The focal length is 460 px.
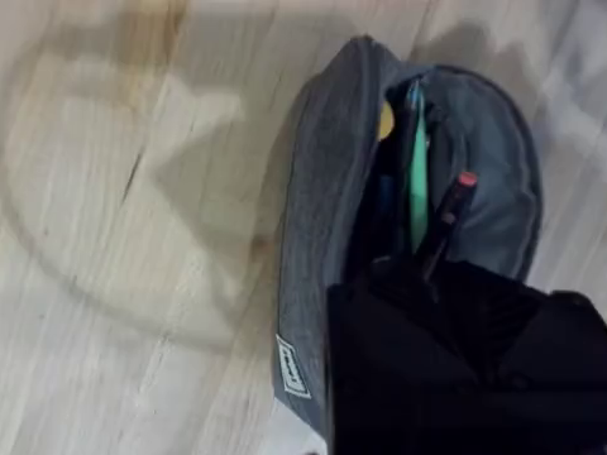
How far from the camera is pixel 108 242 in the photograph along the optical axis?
27.5cm

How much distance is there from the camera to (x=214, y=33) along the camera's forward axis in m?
0.264

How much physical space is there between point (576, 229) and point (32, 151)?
0.358 meters

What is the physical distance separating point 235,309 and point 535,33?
264mm

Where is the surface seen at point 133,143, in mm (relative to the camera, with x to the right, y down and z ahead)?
(-97, -48, 267)

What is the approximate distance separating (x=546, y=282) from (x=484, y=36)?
7.05 inches

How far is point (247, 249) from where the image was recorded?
290mm

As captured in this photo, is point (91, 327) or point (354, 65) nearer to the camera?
point (354, 65)

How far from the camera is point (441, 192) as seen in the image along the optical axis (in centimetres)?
26.7

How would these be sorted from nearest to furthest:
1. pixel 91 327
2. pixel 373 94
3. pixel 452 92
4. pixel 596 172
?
1. pixel 373 94
2. pixel 452 92
3. pixel 91 327
4. pixel 596 172

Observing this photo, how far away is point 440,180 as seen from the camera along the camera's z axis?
26.9 centimetres

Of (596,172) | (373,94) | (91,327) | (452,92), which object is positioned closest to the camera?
(373,94)

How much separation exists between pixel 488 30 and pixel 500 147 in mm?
106

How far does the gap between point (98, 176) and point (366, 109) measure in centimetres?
15.8

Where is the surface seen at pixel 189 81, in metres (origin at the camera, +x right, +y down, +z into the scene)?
(-0.065, -0.083, 0.266)

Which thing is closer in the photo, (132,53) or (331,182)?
(331,182)

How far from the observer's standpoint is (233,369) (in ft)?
0.997

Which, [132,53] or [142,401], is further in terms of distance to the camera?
[142,401]

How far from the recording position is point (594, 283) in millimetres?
341

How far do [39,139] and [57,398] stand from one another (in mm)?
157

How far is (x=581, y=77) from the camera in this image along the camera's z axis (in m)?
0.307

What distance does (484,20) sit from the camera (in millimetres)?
289

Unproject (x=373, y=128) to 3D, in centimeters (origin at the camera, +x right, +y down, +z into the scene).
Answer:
(3.3, -4.6, 21.4)
